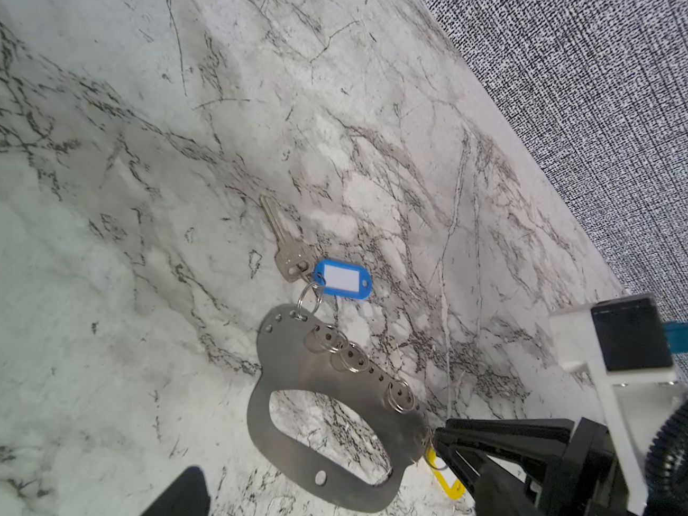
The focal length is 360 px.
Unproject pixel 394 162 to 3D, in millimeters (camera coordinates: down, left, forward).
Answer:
(-75, -44, 311)

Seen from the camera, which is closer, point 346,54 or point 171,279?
point 171,279

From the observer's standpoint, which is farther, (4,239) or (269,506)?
(269,506)

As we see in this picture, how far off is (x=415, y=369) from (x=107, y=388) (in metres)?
0.20

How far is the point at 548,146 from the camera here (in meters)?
0.50

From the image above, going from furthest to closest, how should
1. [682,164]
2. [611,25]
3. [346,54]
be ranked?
1. [682,164]
2. [611,25]
3. [346,54]

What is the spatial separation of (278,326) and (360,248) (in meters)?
0.09

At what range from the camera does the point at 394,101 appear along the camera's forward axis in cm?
32.9

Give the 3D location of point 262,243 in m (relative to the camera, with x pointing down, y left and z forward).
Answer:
(-0.007, 0.050, 0.219)

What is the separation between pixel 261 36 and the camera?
25.6 cm

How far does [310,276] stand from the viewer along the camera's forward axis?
0.765 ft

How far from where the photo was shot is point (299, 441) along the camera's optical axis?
20.2cm

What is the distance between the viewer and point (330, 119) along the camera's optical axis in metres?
0.28

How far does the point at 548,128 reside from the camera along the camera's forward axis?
19.05 inches

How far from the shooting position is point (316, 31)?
0.951ft

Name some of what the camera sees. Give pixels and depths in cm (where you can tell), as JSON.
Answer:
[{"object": "yellow tag", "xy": [448, 480]}, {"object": "blue tag", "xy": [342, 278], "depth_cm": 24.6}]

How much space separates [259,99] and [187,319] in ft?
0.47

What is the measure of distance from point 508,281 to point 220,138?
0.31 meters
